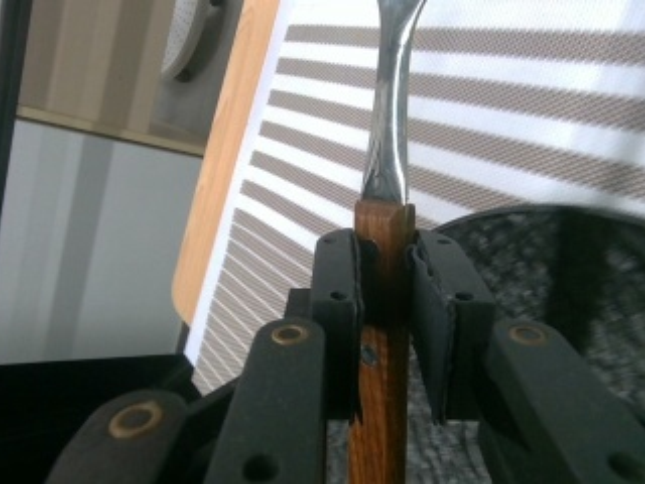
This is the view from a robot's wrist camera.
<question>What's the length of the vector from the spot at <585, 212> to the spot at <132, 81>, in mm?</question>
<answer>In the real scene, the spot at <585, 212> and the spot at <132, 81> are separated by 1328 millimetres, point to point.</answer>
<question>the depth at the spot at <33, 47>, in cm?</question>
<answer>The distance from the camera to the spot at <33, 47> is 107.9 centimetres.</answer>
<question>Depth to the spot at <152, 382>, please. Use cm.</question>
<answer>From where the picture was taken, the spot at <152, 382> is about 115.6 centimetres away.</answer>
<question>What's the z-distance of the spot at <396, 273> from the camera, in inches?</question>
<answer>The estimated depth of the spot at <396, 273> from the camera is 3.7 inches.</answer>
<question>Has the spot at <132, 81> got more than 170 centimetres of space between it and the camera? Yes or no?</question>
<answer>no</answer>
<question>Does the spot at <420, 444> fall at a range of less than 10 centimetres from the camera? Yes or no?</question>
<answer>no</answer>
